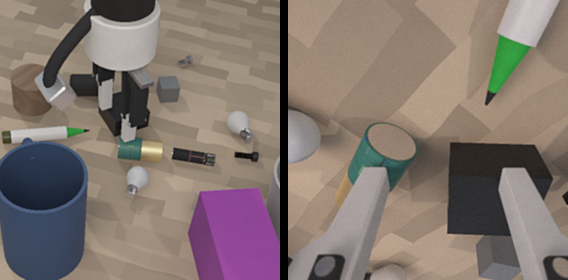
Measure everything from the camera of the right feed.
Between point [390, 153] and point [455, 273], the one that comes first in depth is point [390, 153].
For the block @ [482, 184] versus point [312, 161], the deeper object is point [312, 161].
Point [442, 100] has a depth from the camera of 3.9 inches.
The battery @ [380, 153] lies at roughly 3.6 inches from the camera.
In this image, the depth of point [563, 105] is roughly 3.8 inches.
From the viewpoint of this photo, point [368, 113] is 4.3 inches away.
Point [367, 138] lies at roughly 3.7 inches from the camera.
